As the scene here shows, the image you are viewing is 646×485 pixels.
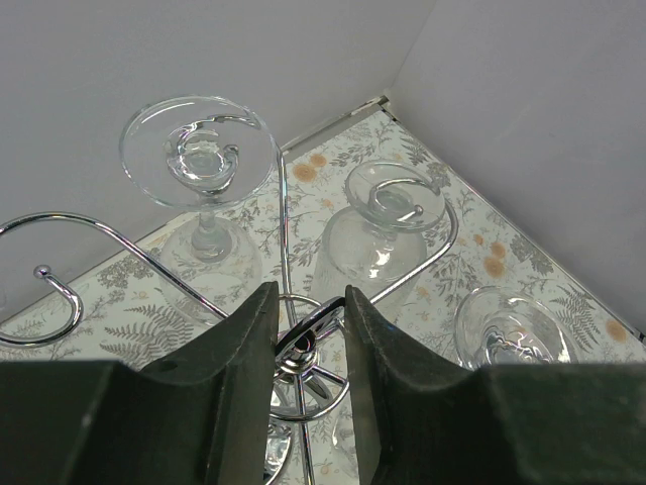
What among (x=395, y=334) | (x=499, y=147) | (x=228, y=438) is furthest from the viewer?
(x=499, y=147)

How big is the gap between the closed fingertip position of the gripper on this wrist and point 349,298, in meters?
0.025

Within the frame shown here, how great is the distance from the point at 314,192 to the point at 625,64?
1.520ft

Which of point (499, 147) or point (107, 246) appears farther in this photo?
point (499, 147)

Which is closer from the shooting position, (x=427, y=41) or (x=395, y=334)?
(x=395, y=334)

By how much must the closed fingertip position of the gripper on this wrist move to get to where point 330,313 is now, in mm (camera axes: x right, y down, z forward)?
(7, 8, 3)

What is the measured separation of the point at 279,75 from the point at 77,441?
0.539m

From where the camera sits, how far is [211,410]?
2.00 inches

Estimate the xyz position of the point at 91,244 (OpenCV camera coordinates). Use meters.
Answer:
(-0.269, -0.003, 0.473)

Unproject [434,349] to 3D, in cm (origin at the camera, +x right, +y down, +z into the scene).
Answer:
(16.9, 14.5, 55.7)

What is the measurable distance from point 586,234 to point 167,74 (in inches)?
27.65

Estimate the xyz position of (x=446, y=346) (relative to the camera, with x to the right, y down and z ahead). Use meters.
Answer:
(0.189, 0.143, 0.566)

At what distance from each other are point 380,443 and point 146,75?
38.7cm

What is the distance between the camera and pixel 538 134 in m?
0.654

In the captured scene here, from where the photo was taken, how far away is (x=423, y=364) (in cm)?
7.6

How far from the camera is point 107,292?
47.7 cm

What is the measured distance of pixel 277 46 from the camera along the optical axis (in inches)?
18.36

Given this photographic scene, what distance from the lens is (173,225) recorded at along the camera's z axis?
0.547 m

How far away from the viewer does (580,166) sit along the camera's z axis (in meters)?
0.631

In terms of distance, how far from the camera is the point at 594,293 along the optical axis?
70.8 centimetres

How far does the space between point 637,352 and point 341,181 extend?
1.886 feet

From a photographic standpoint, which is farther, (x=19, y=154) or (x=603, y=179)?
(x=603, y=179)

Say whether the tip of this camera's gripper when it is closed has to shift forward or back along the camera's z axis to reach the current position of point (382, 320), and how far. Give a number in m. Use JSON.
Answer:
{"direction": "back", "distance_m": 0.045}

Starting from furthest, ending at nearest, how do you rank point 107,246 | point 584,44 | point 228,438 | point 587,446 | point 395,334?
point 584,44
point 107,246
point 395,334
point 228,438
point 587,446

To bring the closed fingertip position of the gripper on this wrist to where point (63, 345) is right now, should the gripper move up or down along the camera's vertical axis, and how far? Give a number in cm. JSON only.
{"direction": "down", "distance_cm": 9.2}

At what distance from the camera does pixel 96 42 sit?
30.1cm
